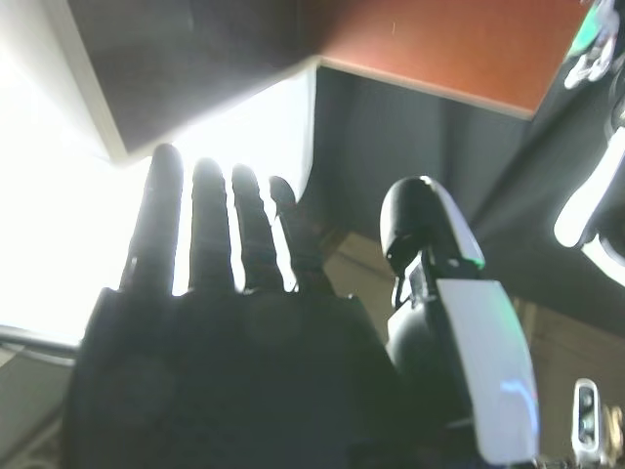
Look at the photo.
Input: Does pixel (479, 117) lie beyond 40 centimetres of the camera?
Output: Yep
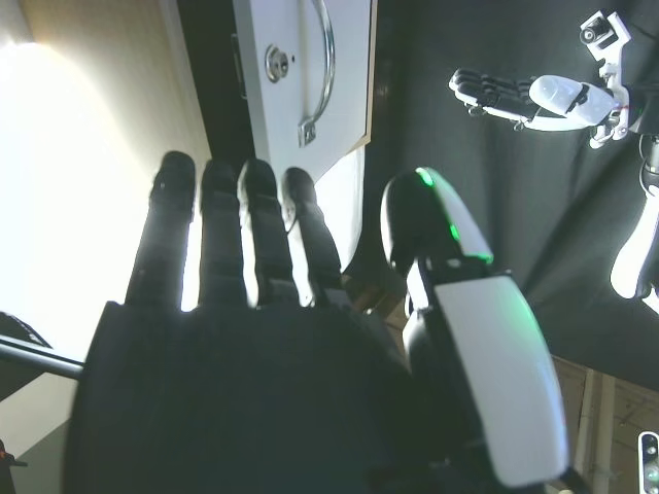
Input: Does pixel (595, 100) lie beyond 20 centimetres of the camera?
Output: Yep
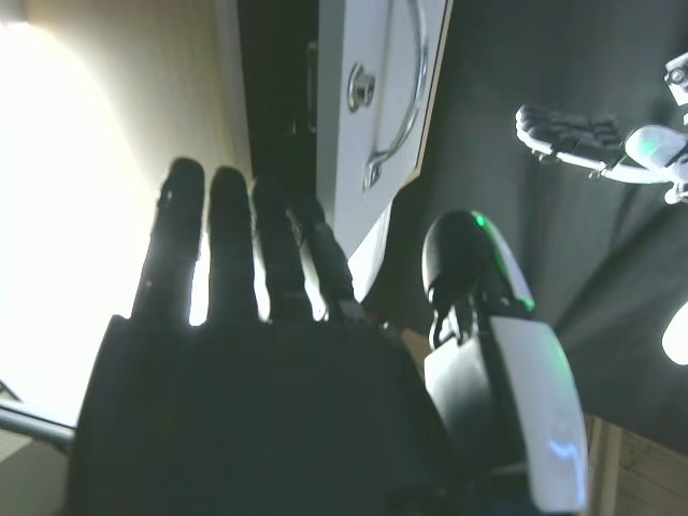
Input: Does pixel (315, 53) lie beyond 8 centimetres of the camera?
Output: Yep
